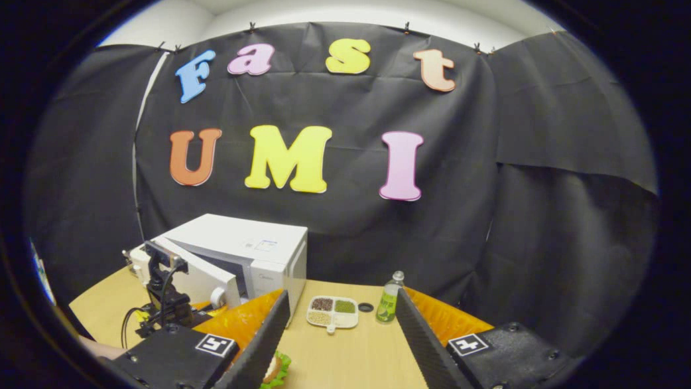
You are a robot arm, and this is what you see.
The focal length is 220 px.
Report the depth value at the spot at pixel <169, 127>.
0.792 m.
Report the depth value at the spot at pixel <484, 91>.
0.731 m.
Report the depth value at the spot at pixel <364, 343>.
0.436 m.
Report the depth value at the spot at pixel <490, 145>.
0.767 m.
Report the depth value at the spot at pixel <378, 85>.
0.804 m.
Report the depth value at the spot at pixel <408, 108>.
0.804 m.
